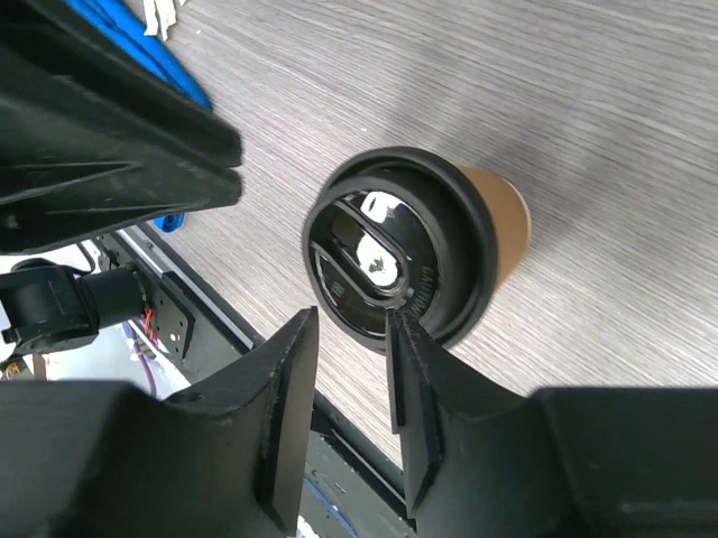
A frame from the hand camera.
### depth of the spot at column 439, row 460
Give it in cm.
6 cm

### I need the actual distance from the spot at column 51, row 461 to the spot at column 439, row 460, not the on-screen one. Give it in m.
0.04 m

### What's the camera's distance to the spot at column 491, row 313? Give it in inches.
10 in

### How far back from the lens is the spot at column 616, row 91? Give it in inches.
8 in

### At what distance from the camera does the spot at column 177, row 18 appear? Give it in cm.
38 cm

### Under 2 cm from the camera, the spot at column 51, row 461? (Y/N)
N

